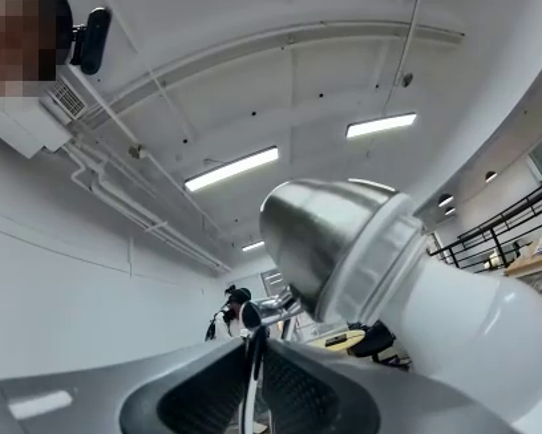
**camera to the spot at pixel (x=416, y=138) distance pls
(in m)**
3.872 m.

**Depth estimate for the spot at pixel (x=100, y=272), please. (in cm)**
185.2 cm.

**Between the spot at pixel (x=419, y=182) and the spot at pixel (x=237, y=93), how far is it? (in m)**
4.386 m.

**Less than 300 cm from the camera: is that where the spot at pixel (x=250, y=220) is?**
No.

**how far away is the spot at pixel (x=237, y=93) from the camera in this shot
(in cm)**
236.5 cm.

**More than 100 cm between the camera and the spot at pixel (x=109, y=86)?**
Yes.

